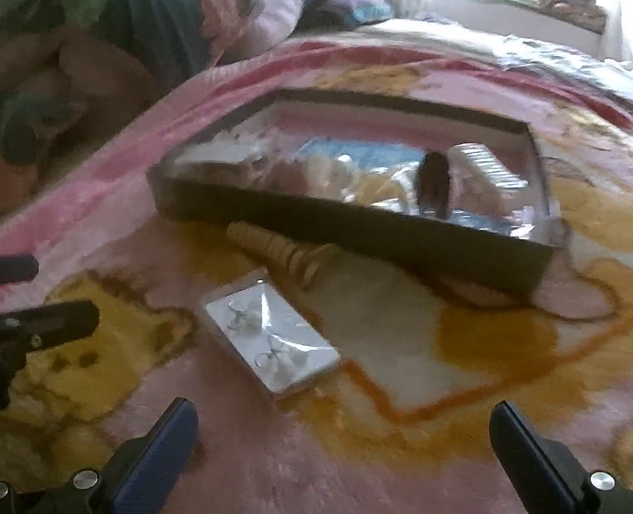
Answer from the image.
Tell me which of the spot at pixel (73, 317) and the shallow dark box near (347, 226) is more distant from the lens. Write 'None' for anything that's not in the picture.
the shallow dark box near (347, 226)
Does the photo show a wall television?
no
